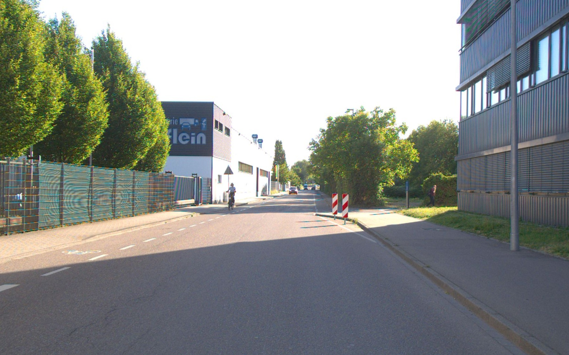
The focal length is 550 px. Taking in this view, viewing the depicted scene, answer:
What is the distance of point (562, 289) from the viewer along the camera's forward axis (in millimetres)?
8036

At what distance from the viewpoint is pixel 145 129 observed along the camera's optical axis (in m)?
25.8

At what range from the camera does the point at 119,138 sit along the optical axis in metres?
26.0

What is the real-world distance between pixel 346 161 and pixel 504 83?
2632 centimetres

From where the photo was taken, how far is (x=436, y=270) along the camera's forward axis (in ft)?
32.8

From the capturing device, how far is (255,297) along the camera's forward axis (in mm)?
7846

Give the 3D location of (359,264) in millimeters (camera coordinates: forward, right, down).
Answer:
(11467, 1567, 1731)

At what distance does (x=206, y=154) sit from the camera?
46.9 metres

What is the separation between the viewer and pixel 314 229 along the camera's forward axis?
811 inches

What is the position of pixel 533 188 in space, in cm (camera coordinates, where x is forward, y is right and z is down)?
(1873, 854, 35)

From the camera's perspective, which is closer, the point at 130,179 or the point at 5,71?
the point at 5,71

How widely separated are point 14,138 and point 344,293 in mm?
11774

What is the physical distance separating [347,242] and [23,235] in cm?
939

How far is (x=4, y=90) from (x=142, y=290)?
972cm

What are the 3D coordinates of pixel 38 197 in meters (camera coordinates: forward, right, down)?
(17.34, -7.63, 0.60)

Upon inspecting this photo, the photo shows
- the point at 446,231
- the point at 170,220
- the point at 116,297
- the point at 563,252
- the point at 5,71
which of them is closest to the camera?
the point at 116,297

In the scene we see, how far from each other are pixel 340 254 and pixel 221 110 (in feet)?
129

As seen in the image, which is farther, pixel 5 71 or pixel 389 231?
pixel 389 231

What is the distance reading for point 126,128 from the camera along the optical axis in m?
25.1

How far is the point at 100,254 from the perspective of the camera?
13.0 m

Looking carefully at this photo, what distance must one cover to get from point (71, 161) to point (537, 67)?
57.6 feet

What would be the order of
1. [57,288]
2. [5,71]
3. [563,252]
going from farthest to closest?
[5,71]
[563,252]
[57,288]
